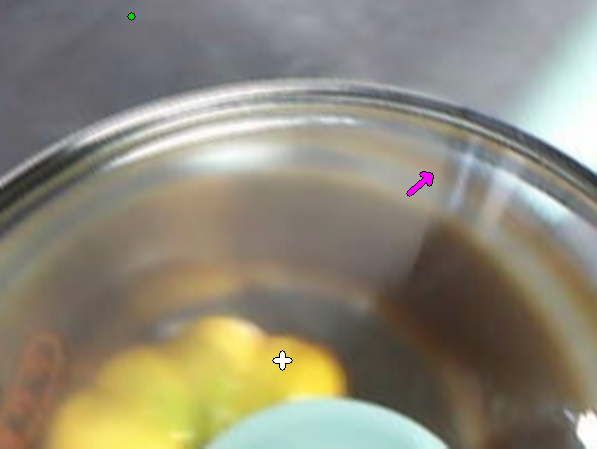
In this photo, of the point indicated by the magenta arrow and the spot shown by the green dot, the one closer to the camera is the point indicated by the magenta arrow.
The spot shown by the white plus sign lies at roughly 0.168 m from the camera.
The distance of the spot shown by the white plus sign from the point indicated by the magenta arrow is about 0.042 m.
